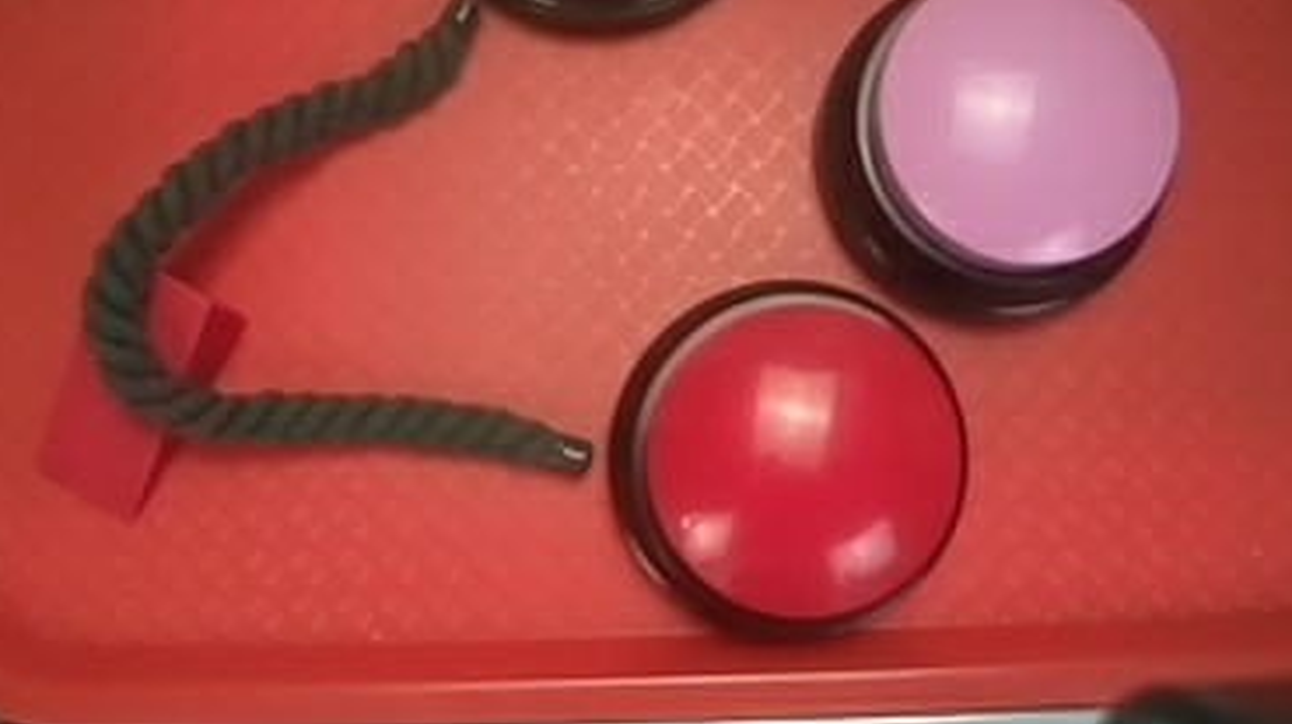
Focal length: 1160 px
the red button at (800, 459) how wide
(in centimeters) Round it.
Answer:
roughly 8 centimeters
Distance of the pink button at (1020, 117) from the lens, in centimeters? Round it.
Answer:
roughly 26 centimeters
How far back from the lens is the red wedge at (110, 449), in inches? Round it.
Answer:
roughly 11 inches
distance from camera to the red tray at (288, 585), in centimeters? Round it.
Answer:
roughly 29 centimeters
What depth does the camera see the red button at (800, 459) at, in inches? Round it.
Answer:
roughly 10 inches
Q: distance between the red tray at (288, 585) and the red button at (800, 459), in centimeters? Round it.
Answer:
roughly 13 centimeters
